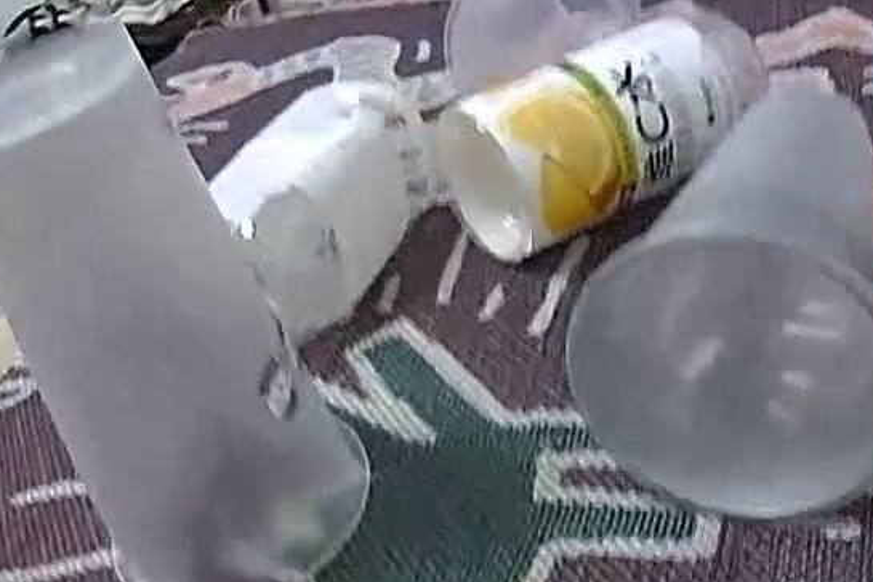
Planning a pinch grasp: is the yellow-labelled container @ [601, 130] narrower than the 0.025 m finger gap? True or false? False.
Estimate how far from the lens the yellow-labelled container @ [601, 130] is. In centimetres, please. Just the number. 34.3
